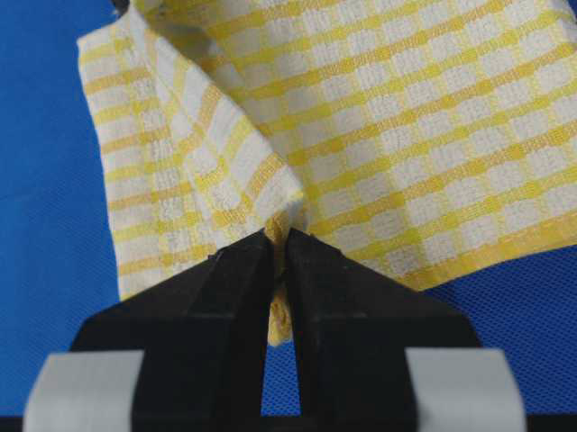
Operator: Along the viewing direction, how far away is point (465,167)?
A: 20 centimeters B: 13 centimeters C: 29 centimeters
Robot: A
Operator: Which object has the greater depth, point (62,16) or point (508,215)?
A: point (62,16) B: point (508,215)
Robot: A
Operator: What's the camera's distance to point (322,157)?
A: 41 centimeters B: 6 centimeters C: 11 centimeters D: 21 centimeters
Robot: D
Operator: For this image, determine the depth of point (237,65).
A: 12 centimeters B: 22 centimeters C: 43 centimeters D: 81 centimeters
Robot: B
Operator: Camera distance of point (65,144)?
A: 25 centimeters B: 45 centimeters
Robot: A
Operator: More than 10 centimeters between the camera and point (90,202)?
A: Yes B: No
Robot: A
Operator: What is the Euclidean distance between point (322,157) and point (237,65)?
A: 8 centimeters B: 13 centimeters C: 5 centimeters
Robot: C
